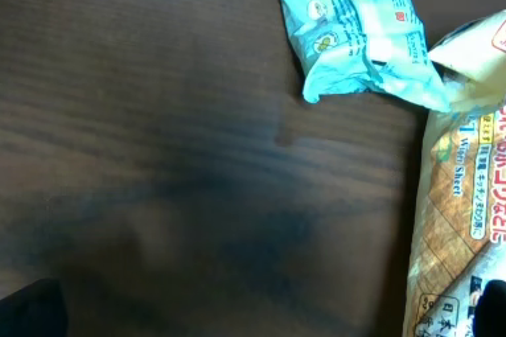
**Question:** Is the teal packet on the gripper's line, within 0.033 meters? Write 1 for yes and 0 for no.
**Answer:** 0

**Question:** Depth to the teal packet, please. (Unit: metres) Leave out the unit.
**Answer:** 0.217

